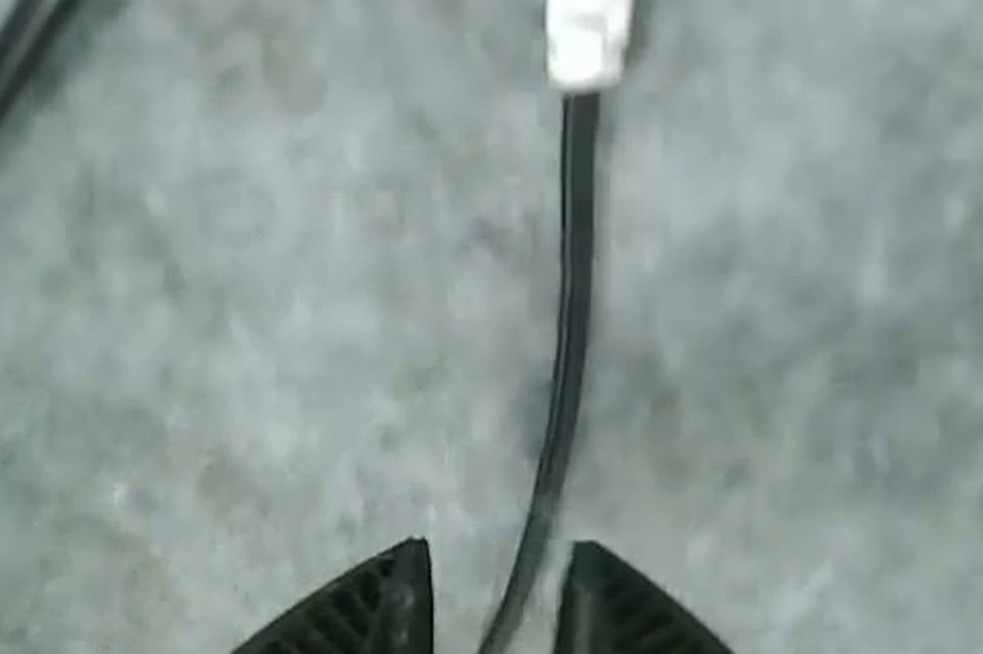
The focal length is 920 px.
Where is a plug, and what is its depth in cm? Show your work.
Location: (587, 19)
Edges: (545, 10), (631, 15)
Span in pixels = √((631 - 545)² + (15 - 10)²) = 86 px
Physical span ≈ 1.0 cm
Depth = focal length · physical span / span in pixels = 920 · 1.0 / 86 = 10.7 cm
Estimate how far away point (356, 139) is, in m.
0.122
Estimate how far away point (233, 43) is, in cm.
11.6
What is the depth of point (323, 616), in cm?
11.2
